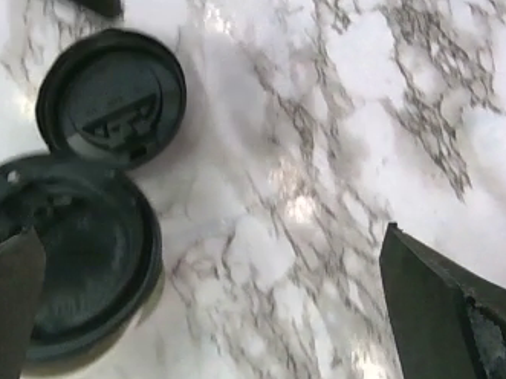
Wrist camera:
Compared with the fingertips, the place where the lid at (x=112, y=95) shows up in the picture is higher.
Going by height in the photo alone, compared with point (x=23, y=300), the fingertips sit higher.
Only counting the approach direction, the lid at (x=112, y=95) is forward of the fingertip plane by 0.193 metres.
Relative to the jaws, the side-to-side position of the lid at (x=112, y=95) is 0.067 metres to the left.
